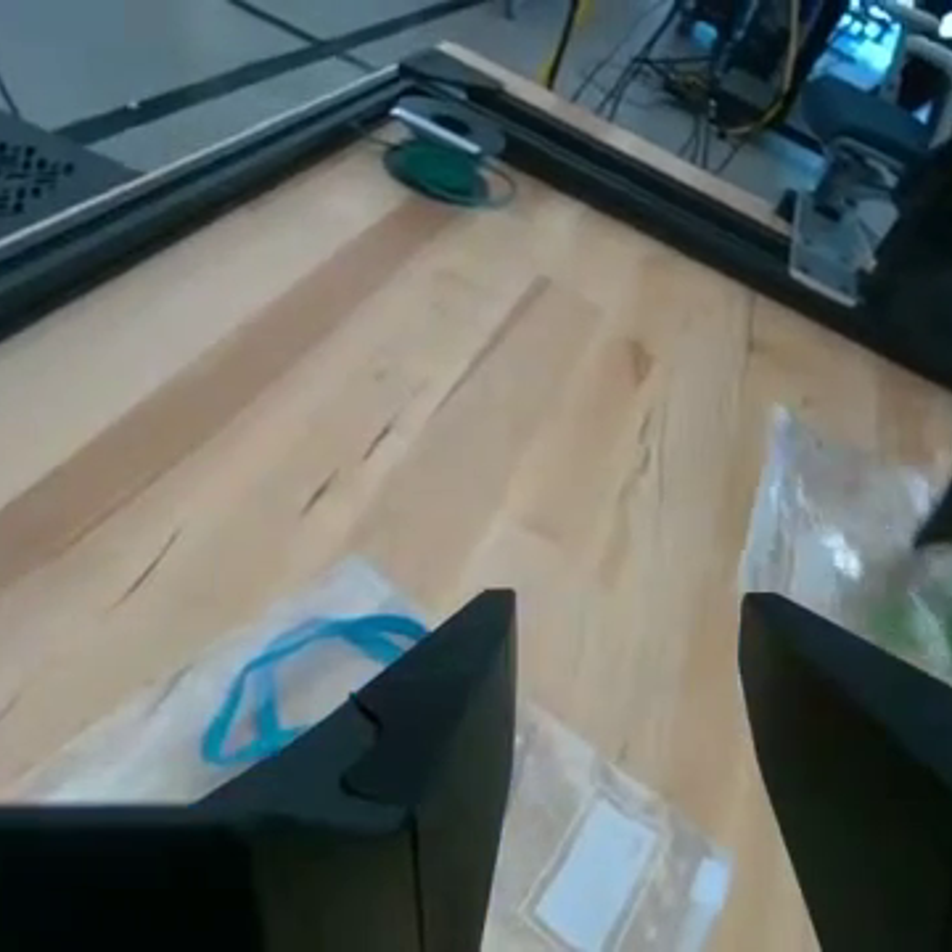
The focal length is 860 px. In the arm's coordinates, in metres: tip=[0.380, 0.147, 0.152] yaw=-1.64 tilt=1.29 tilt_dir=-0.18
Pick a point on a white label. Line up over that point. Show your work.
White label: at (591, 889)
Going straight down, the gripper lands: below the image
Error right in the image ≈ 0.055 m
Error up in the image ≈ 0.046 m
Image right, in the arm's axes = (cos(yaw), sin(yaw)) = (cos(-1.64), sin(-1.64)) = (-0.069, -0.998)
Image up, in the arm's axes = (-sin(yaw), cos(yaw)) = (0.998, -0.069)
Move = error right · image right + error up · image up = 0.055 · (-0.069, -0.998) + 0.046 · (0.998, -0.069) = (0.042, -0.058) m
Target = tip + move = (0.380, 0.147) + (0.042, -0.058) = (0.422, 0.089) m
Length of the move = √(0.042² + (-0.058)²) = 0.072 m
Lined up before moving (within 0.02 m)? 0.072 ≥ 0.02, so no
